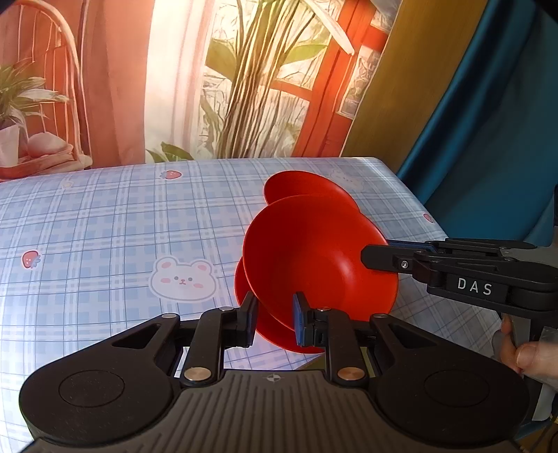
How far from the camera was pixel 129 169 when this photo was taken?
13.22 inches

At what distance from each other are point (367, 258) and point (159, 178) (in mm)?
289

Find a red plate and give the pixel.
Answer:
(269, 331)

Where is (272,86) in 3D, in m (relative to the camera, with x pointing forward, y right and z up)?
(0.391, -0.004, 0.251)

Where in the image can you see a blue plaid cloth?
(105, 227)

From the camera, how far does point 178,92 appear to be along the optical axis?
0.357 m

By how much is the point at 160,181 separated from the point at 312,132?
0.967ft

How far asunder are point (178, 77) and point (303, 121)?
9.34 inches

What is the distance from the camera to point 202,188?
13.32 inches

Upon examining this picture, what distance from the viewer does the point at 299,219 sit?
0.185 metres

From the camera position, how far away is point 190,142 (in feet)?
1.446

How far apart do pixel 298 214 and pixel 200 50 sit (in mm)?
322

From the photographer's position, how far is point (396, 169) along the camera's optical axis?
2.206ft

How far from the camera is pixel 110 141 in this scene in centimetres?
38.2

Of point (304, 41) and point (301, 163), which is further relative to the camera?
point (301, 163)

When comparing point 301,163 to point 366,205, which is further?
point 301,163

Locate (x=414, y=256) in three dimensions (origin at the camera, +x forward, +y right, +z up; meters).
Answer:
(0.153, 0.092, -0.014)

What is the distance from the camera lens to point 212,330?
8.3 cm

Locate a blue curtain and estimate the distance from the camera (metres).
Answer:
(488,139), 0.352 metres

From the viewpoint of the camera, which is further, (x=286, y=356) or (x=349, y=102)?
(x=349, y=102)
